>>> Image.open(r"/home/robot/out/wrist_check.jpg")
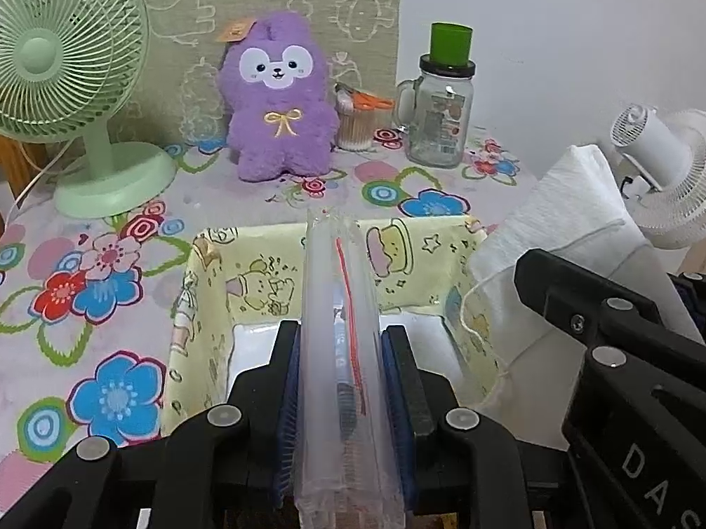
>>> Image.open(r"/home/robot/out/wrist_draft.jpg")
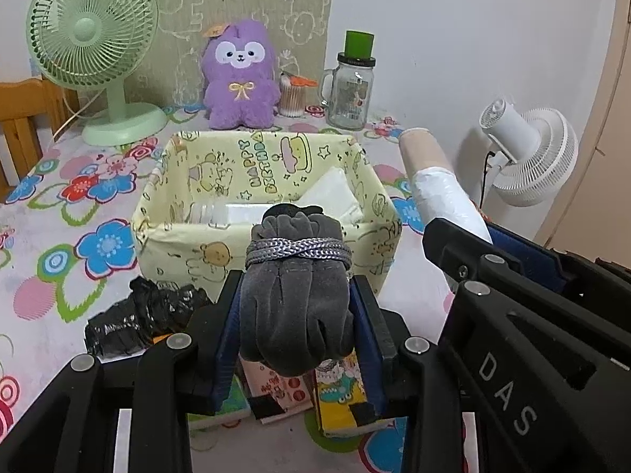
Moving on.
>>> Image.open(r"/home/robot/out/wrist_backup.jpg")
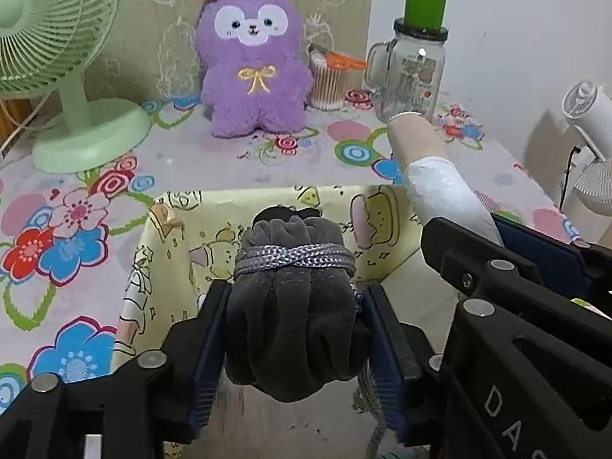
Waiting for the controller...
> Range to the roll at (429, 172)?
14.9 centimetres.
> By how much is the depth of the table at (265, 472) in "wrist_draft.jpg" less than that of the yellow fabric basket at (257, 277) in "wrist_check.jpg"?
13.9 centimetres.
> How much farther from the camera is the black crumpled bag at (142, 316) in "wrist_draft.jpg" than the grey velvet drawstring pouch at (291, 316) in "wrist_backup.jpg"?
11.6 centimetres.
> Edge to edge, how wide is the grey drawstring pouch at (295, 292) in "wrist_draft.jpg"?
3.5 centimetres.
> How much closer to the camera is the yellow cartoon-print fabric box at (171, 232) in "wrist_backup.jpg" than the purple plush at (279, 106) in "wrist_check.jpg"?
29.8 centimetres.
